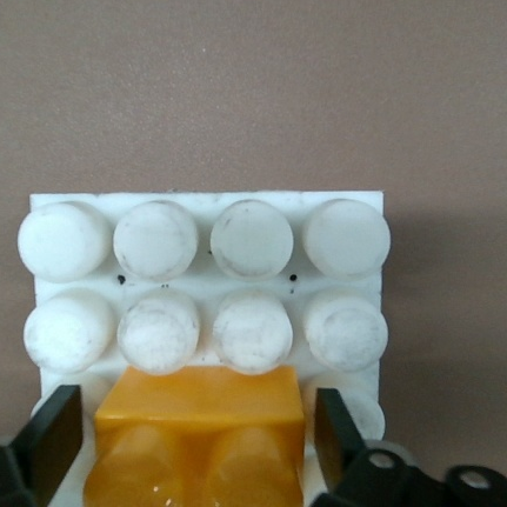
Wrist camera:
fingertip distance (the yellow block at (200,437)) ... 2.6 centimetres
